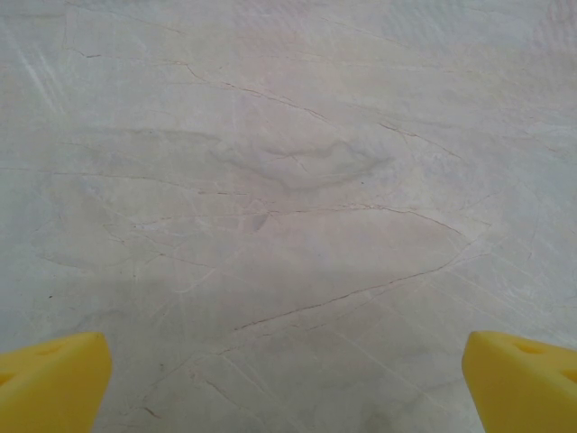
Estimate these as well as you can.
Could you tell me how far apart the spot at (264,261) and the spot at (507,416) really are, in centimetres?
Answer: Taking depth into account, the spot at (264,261) and the spot at (507,416) are 10cm apart.
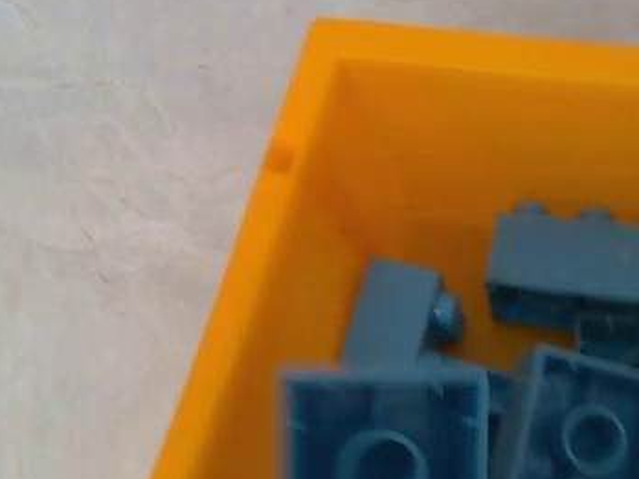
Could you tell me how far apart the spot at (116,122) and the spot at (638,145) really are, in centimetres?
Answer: Taking depth into account, the spot at (116,122) and the spot at (638,145) are 19cm apart.
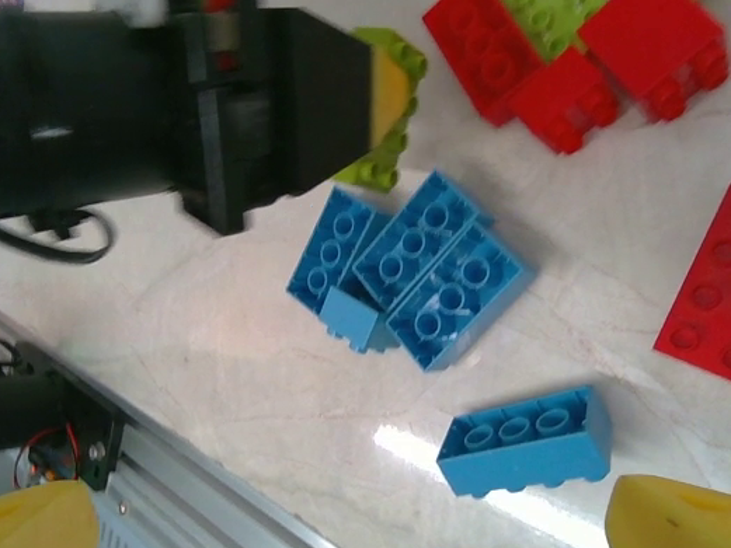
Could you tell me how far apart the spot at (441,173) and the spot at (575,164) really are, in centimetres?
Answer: Taking depth into account, the spot at (441,173) and the spot at (575,164) are 6cm apart.
